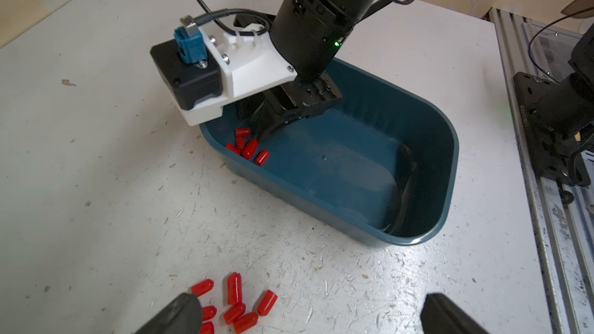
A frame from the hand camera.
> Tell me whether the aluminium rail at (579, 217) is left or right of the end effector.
Right.
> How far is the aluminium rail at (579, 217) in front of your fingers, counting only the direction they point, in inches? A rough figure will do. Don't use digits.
Seven inches.
